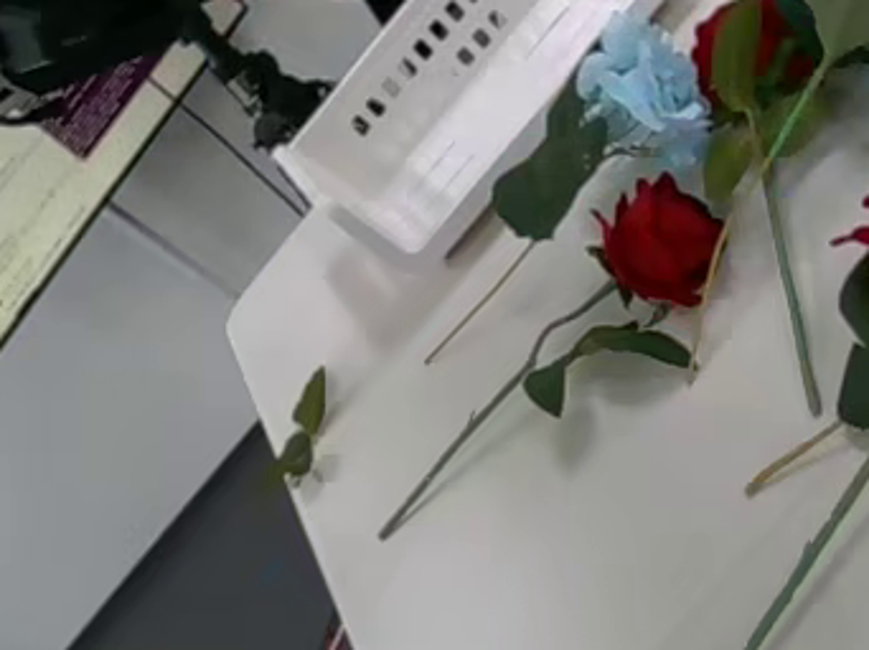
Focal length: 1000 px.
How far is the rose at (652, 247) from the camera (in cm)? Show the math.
Real size ≈ 6.9 cm
Edges: (638, 294), (673, 180)
Size in pixels = √((673 - 638)² + (294 - 180)²) = 119 px
Depth = focal length · real size / size in pixels = 1000 · 6.9 / 119 = 58.0 cm
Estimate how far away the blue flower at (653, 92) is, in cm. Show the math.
Real size ≈ 6.3 cm
Edges: (610, 132), (689, 60)
Size in pixels = √((689 - 610)² + (132 - 60)²) = 107 px
Depth = focal length · real size / size in pixels = 1000 · 6.3 / 107 = 58.9 cm
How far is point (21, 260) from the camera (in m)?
2.065
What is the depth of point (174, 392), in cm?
276.7
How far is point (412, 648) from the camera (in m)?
0.619
